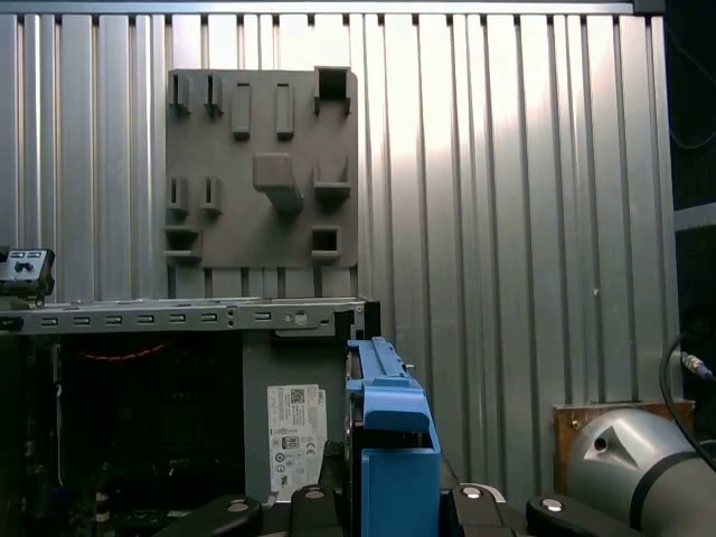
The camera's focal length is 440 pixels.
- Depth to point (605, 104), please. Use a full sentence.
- Point (605, 104) sits 513 millimetres from the camera.
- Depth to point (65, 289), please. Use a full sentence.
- Point (65, 289) sits 472 millimetres from the camera.
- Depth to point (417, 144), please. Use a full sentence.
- Point (417, 144) sits 500 millimetres from the camera.
